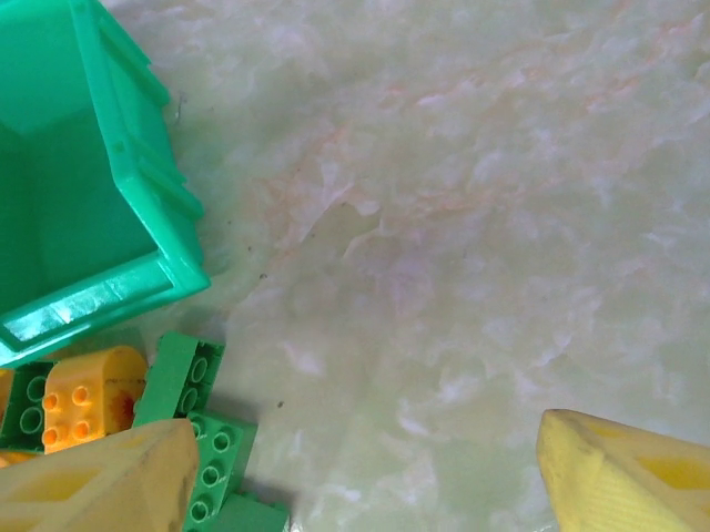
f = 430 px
Q1. In camera-relative terms, what left/right, up/down and forward/back movement carries the green lego near (181, 376) to the position of the green bin near (100, 246)?
1. right 75 mm, up 66 mm, forward 59 mm
2. left 75 mm, up 66 mm, forward 59 mm
3. right 75 mm, down 66 mm, forward 59 mm
4. left 75 mm, down 66 mm, forward 59 mm
A1. 2. left 75 mm, up 66 mm, forward 59 mm

Q2. Given the green bin near (100, 246), is the orange brick near (92, 390) down or up from it in the picture?
1. up
2. down
A2. 2. down

Q3. gripper right or left of the orange brick near (92, 390)?
1. right
2. left
A3. 1. right

